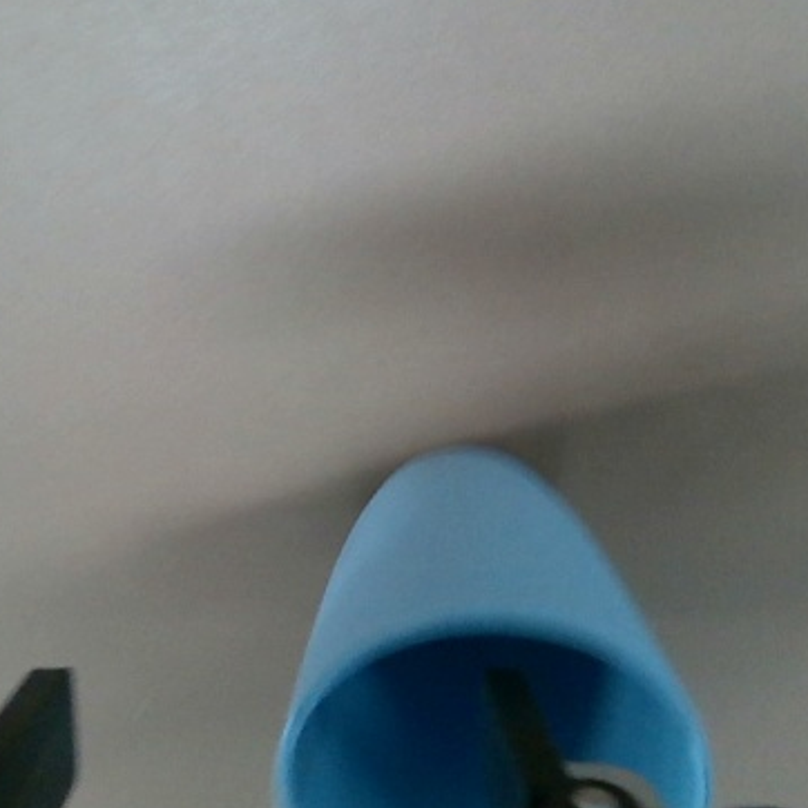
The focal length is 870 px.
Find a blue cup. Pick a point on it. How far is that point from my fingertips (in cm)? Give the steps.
Where the fingertips would meet: pixel (276, 700), depth ≈ 16.4 cm
Blue cup: pixel (469, 574), depth ≈ 17.5 cm
Ahead = object depth − fingertip depth = 17.5 − 16.4 = 1.1 cm
Right of the fingertips ≈ 3.8 cm
Down from the fingertips ≈ -2.2 cm
Distance = √(ahead² + right² + down²) = √(1.1² + 3.8² + (-2.2)²) = 4.5 cm
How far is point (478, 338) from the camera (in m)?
0.245
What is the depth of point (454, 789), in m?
0.204
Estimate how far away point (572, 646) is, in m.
0.224
